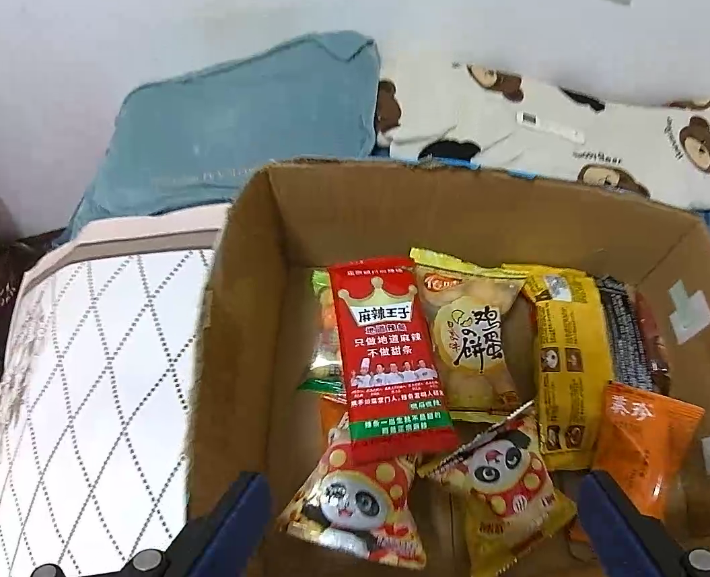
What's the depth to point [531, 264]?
0.289 m

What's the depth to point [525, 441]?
0.204 m

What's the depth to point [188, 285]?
0.301 m

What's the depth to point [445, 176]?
0.235 m

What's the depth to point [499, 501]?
0.185 m

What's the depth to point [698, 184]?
0.698 m

